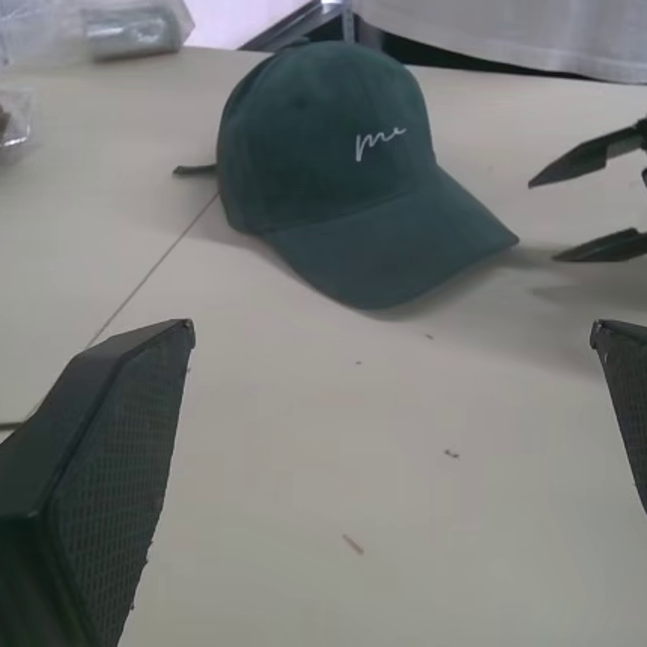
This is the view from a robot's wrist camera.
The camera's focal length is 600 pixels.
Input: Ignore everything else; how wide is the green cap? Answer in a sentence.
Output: I'd put it at 6.0 inches.
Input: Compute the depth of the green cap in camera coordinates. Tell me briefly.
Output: 15.8 inches, roughly.
